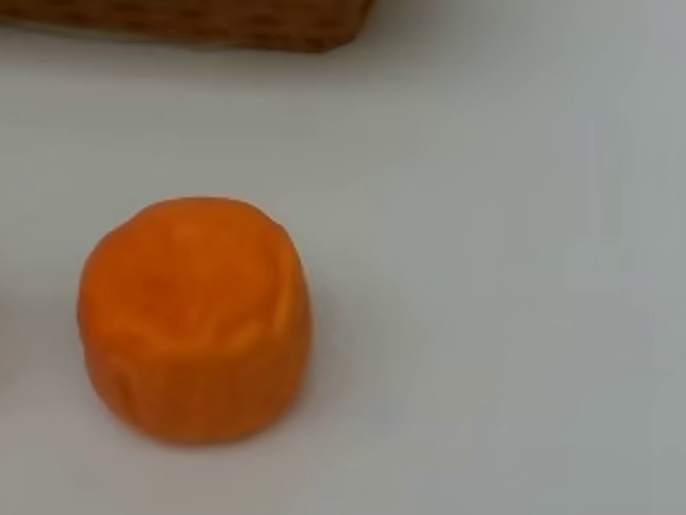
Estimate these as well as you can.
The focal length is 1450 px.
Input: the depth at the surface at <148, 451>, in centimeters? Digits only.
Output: 43.2
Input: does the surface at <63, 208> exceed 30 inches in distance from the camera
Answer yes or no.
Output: No
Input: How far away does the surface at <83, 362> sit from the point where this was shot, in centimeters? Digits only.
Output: 41.9
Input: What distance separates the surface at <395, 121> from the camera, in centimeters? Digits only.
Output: 52.0
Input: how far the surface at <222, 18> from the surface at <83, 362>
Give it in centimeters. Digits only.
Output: 16.2
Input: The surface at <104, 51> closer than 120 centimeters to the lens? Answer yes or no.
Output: Yes
